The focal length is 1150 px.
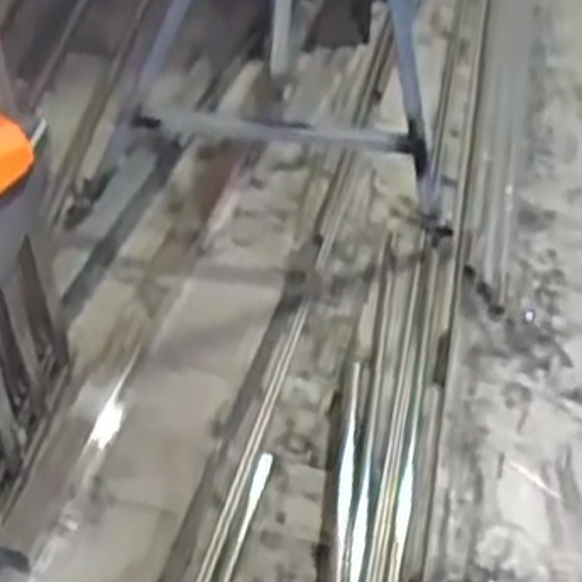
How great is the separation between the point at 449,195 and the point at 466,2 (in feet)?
2.53

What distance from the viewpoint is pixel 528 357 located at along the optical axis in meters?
1.78

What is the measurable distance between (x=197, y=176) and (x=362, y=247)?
1.003 ft

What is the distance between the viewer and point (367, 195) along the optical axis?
1.98 m

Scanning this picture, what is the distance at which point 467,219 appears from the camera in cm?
191.0

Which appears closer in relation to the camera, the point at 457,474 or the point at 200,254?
the point at 457,474

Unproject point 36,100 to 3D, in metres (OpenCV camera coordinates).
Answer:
(-0.444, -0.332, 1.970)

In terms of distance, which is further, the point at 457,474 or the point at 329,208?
the point at 329,208

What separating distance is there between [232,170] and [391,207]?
27.8cm

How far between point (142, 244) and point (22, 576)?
0.60 meters

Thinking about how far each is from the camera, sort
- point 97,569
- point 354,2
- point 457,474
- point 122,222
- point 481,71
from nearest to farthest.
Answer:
point 97,569 < point 457,474 < point 122,222 < point 481,71 < point 354,2

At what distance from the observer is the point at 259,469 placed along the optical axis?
61.44 inches

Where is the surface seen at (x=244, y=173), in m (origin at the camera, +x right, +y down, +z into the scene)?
(-0.080, -0.201, 1.955)

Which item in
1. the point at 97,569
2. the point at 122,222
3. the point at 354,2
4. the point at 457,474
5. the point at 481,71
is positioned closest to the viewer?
the point at 97,569

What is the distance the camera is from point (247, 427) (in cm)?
160.7

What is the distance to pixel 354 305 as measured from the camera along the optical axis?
70.53 inches

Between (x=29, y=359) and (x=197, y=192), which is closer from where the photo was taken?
(x=29, y=359)

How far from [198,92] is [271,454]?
3.075 feet

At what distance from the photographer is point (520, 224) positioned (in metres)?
1.97

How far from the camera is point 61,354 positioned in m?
1.59

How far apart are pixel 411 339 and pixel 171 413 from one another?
1.322 ft

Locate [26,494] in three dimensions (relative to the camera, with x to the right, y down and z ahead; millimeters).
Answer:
(-343, 264, 1469)

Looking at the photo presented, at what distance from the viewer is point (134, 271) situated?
181.0 centimetres
